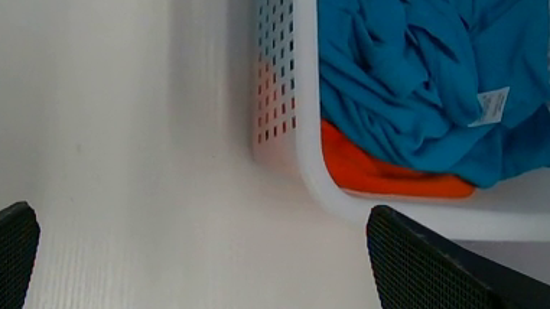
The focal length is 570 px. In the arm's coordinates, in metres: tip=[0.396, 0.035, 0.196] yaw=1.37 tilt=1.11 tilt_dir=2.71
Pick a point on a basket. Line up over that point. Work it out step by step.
Basket: pixel (547, 204)
Going straight down, the gripper lands at: (62, 236)
Error right in the image: about 0.309 m
Error up in the image: about 0.025 m
Image right, in the arm's axes = (cos(yaw), sin(yaw)) = (cos(1.37), sin(1.37)) = (0.199, 0.980)
Image up, in the arm's axes = (-sin(yaw), cos(yaw)) = (-0.980, 0.199)
Move = error right * image right + error up * image up = 0.309 * (0.199, 0.980) + 0.025 * (-0.980, 0.199) = (0.037, 0.308) m
Goal = tip + move = (0.396, 0.035) + (0.037, 0.308) = (0.433, 0.343) m
Length of the move = sqrt(0.037^2 + 0.308^2) = 0.310 m
Lined up before the move (within 0.02 m)? 0.310 >= 0.02, so no
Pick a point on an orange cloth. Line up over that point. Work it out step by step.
Orange cloth: pixel (355, 171)
Going straight down, the gripper lands at: (62, 236)
Error right in the image: about 0.150 m
Error up in the image: about 0.038 m
Image right, in the arm's axes = (cos(yaw), sin(yaw)) = (cos(1.37), sin(1.37)) = (0.199, 0.980)
Image up, in the arm's axes = (-sin(yaw), cos(yaw)) = (-0.980, 0.199)
Move = error right * image right + error up * image up = 0.150 * (0.199, 0.980) + 0.038 * (-0.980, 0.199) = (-0.007, 0.155) m
Goal = tip + move = (0.396, 0.035) + (-0.007, 0.155) = (0.389, 0.190) m
Length of the move = sqrt((-0.007)^2 + 0.155^2) = 0.155 m
Lined up before the move (within 0.02 m)? 0.155 >= 0.02, so no
